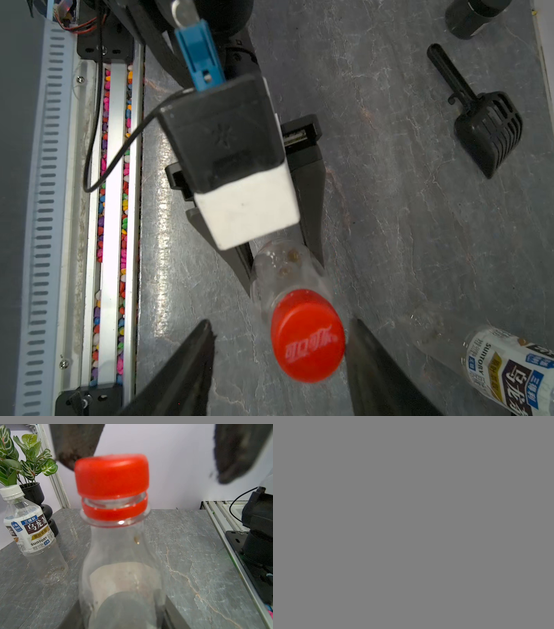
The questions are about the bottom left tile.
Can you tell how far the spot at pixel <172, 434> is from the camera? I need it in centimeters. About 48.8 cm
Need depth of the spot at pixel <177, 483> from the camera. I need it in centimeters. About 57.4 cm
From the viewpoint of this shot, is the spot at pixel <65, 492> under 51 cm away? No
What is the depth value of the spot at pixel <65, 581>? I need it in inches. About 11.6 in
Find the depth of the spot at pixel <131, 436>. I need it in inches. About 19.8 in
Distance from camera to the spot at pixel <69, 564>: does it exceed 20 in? No
